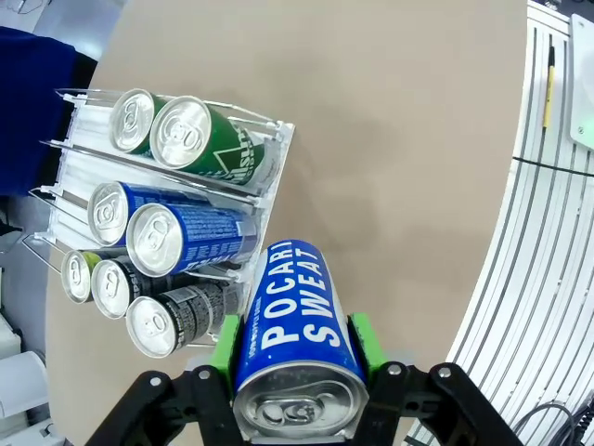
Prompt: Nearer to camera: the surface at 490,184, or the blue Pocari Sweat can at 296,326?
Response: The blue Pocari Sweat can at 296,326

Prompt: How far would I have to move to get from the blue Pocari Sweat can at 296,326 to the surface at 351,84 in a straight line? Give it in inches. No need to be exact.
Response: 11 inches

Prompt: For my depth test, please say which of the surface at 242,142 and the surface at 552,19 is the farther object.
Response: The surface at 552,19

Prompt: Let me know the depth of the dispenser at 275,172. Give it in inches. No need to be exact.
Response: 13 inches

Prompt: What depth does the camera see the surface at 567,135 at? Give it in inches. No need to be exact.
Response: 15 inches

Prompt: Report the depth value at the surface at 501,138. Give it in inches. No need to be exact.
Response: 11 inches

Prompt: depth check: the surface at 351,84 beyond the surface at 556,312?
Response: No

